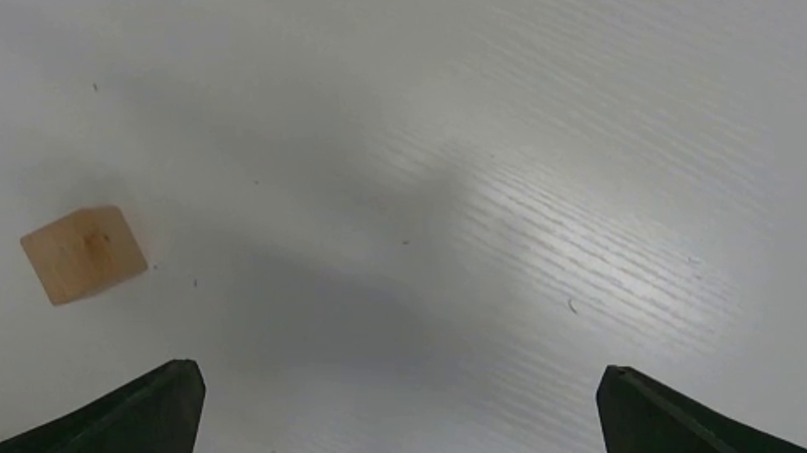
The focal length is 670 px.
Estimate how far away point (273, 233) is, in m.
0.280
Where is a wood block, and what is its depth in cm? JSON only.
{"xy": [83, 251], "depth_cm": 25.5}
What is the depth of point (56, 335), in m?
0.290
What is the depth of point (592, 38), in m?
0.265
